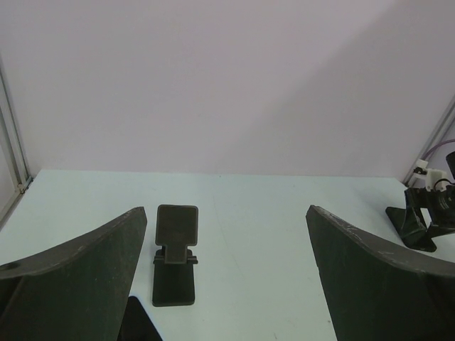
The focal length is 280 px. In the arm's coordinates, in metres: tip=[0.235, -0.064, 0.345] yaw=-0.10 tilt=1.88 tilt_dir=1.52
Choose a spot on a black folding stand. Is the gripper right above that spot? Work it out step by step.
Black folding stand: at (174, 261)
Spot straight below the gripper: below the image
Offset right in the image ≈ -0.046 m
Offset up in the image ≈ 0.181 m
Image right, in the arm's axes = (cos(yaw), sin(yaw)) = (cos(-0.10), sin(-0.10)) = (0.995, -0.100)
Image up, in the arm's axes = (-sin(yaw), cos(yaw)) = (0.100, 0.995)
Move = offset right * image right + offset up * image up = -0.046 * (0.995, -0.100) + 0.181 * (0.100, 0.995) = (-0.028, 0.185) m
Goal = tip + move = (0.235, -0.064) + (-0.028, 0.185) = (0.207, 0.121) m
Distance to move = sqrt((-0.028)^2 + 0.185^2) = 0.187 m
Lined up (within 0.02 m)? 0.187 >= 0.02, so no
